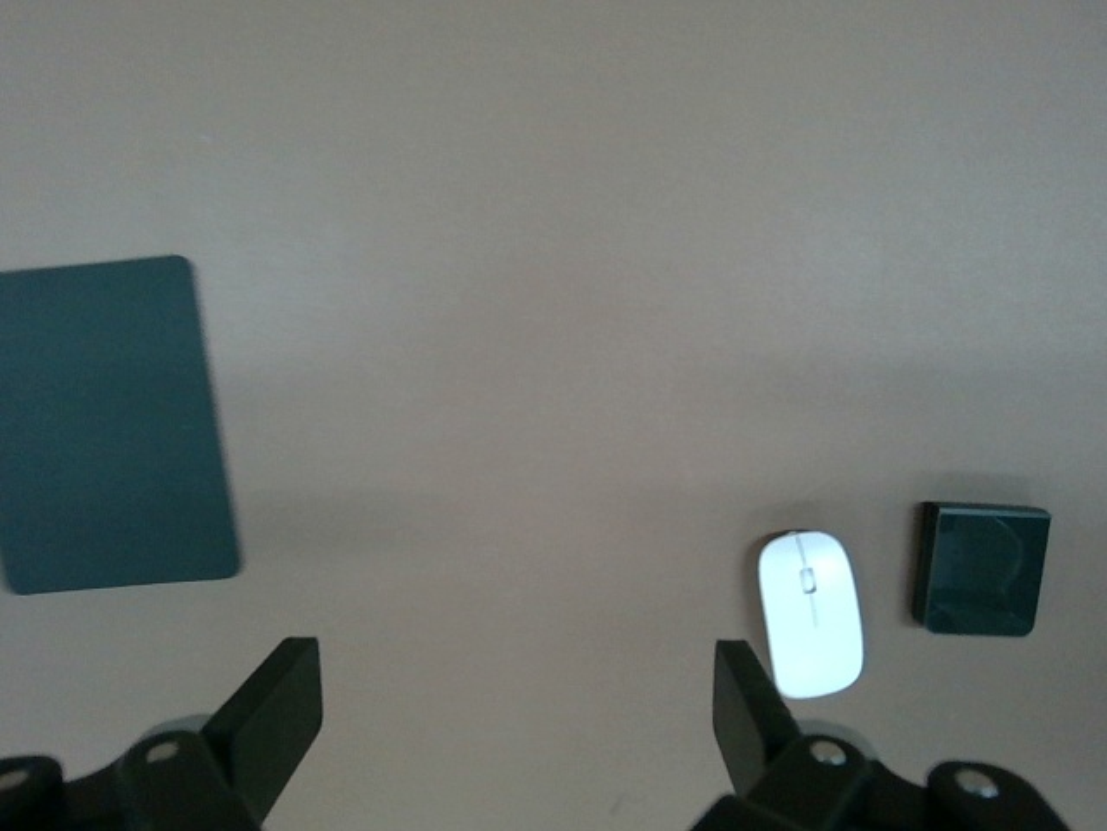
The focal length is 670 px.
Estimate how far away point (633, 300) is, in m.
0.41
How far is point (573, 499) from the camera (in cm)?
42.6
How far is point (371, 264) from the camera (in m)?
0.41
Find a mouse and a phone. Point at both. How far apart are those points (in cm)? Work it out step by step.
Mouse: at (810, 613), depth ≈ 41.6 cm
Phone: at (981, 566), depth ≈ 41.4 cm
Difference across the image ≈ 11.1 cm
Depth difference = 41.6 - 41.4 = 0.2 cm
Total distance = sqrt(difference across the image^2 + depth difference^2) = sqrt(11.1^2 + 0.2^2) = 11.1 cm
